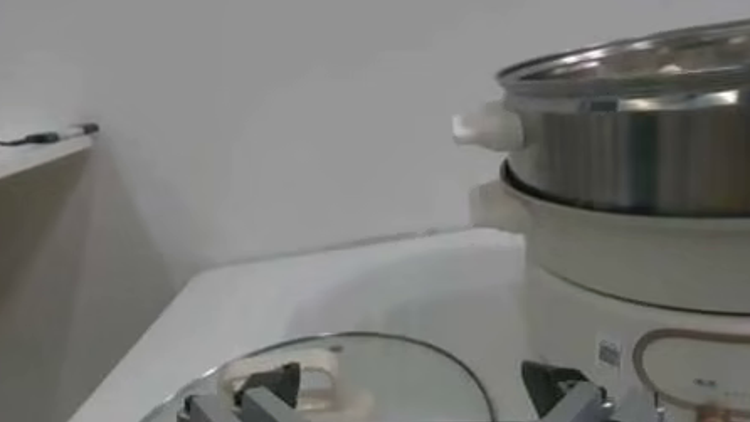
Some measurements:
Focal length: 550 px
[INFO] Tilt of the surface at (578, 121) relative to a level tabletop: 89 degrees
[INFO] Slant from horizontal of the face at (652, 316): 79 degrees
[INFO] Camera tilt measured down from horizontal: 17 degrees
